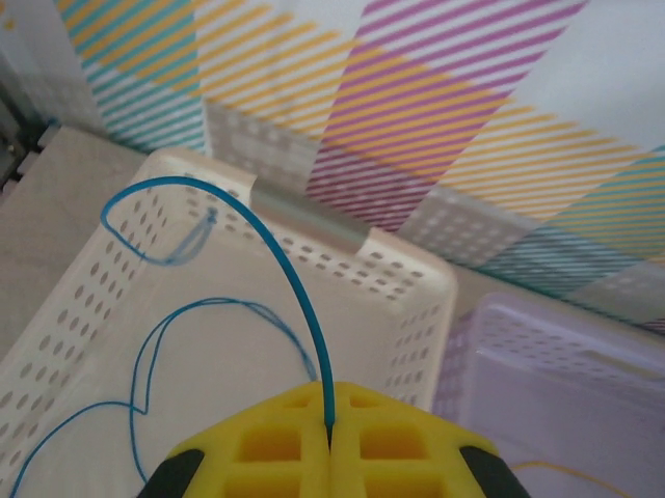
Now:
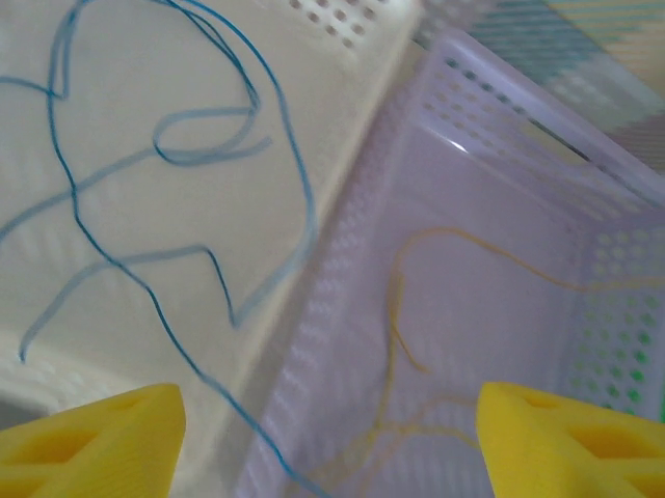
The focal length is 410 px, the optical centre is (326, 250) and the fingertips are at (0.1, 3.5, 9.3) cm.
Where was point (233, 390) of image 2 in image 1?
out of view
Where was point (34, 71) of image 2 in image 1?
[119, 389]
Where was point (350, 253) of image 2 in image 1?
out of view
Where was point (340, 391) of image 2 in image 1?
out of view
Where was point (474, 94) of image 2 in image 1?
[525, 334]
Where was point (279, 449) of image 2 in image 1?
out of view
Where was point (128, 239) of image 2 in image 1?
out of view
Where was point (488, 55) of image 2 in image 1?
[532, 308]
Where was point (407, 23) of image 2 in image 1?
[450, 295]
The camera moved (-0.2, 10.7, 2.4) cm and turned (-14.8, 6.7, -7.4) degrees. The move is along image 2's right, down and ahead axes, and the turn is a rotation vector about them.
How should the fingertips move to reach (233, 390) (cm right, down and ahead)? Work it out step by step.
In image 1: out of view, so can't triangulate
Depth by eye: about 18.3 cm
Right of the camera = (x - centre x) * depth / focal length = (233 - 326) * 18.3 / 410 = -4.2 cm
Down from the camera = (y - centre y) * depth / focal length = (390 - 250) * 18.3 / 410 = 6.2 cm
Offset = (right, down, depth) - fingertips = (-4.2, 6.2, 18.3) - (0.1, 3.5, 9.3) = (-4.3, 2.7, 9.0) cm
Would closing now pinch that exact spot? no
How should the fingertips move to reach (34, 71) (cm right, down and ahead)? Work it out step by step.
In image 1: (119, 389)
Lens distortion: small
Without the rotation = (119, 389) rotated by (14.8, -6.7, 7.4) degrees = (56, 253)
Disparity in y = 253 - 71 = 182 px
Pixels from centre = 253 - 250 = 3 px
Depth = (focal length * move down - pixels from centre * move ahead) / disparity = (410 * 10.7 - 3 * 2.4) / 182 = (4387 - 7.2) / 182 = 4379.8 / 182 = 24.1 cm
Right of the camera: about -17.4 cm
Down from the camera: about -10.7 cm
Offset = (right, down, depth) - fingertips = (-17.4, -10.7, 24.1) - (0.1, 3.5, 9.3) = (-17.5, -14.2, 14.8) cm
Would closing now pinch that exact spot? no
